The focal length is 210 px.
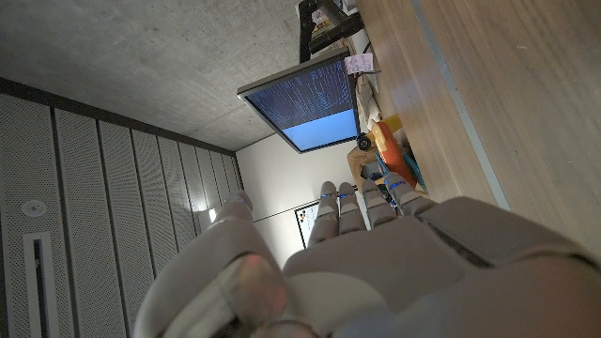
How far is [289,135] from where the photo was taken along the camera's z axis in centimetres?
97.8

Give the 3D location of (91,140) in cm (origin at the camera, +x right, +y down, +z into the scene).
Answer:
(-125.2, -21.4, 124.2)

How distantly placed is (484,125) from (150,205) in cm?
175.9

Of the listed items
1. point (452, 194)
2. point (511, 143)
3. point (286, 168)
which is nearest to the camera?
point (511, 143)

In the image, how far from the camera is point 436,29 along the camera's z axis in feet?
0.804

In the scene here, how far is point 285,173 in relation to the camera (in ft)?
7.933

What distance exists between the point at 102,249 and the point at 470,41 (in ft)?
5.258

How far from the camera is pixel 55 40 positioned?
36.77 inches

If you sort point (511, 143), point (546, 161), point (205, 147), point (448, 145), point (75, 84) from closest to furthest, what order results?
point (546, 161) → point (511, 143) → point (448, 145) → point (75, 84) → point (205, 147)

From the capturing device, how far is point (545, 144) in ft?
0.518

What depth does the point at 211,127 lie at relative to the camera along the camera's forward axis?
6.379 ft

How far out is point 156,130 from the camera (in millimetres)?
1683

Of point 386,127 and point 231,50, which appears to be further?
point 231,50

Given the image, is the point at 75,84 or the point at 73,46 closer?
the point at 73,46

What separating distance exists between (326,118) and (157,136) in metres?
1.489

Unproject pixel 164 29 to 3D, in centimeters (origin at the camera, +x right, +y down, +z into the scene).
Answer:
(-68.2, -68.8, 103.9)

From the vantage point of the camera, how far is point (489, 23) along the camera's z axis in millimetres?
171

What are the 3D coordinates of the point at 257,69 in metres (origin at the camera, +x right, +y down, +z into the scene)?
(-0.309, -0.710, 1.469)

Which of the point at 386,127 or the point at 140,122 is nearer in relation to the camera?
the point at 386,127

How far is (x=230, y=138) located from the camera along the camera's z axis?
225.5 centimetres

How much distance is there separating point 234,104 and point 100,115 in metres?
0.860

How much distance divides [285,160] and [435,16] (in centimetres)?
222.1

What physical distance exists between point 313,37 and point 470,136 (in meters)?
0.837
